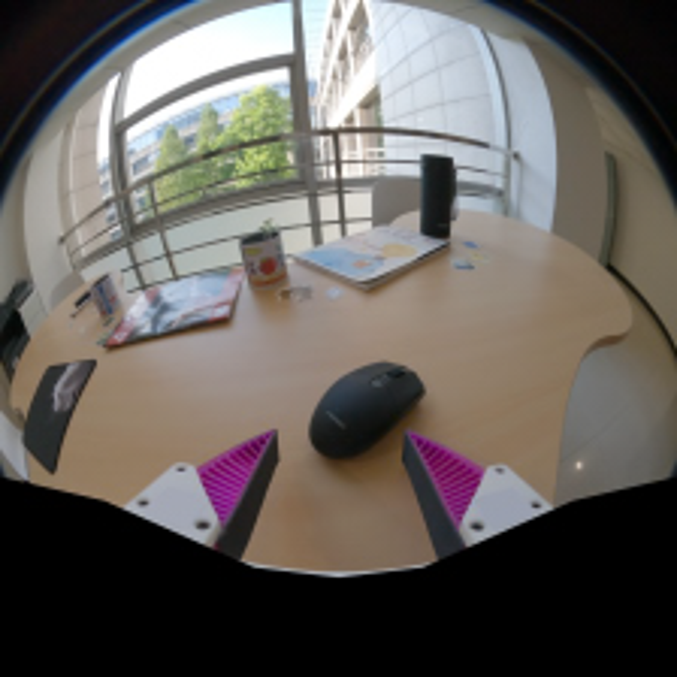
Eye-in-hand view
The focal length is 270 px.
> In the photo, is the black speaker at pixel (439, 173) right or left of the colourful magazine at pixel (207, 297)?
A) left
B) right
B)
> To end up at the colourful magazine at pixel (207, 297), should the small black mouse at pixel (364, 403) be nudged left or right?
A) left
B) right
A)
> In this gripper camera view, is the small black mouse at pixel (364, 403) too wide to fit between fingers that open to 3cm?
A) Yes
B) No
A)
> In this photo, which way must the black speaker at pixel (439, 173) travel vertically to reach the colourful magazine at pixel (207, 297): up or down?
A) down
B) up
A)
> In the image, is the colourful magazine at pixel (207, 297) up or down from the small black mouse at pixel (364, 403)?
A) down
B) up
B)
